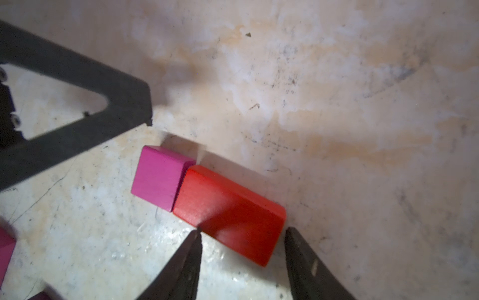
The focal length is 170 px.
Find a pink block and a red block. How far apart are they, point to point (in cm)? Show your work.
Pink block: pixel (163, 166), depth ≈ 10.2 cm
Red block: pixel (233, 215), depth ≈ 9.2 cm
Gap in the image plane ≈ 4.9 cm
Depth gap = 10.2 - 9.2 = 1.0 cm
Distance = √(gap in the image plane² + depth gap²) = √(4.9² + 1.0²) = 5.0 cm
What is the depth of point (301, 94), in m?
0.101
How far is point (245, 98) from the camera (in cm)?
10.8
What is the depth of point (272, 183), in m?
0.103
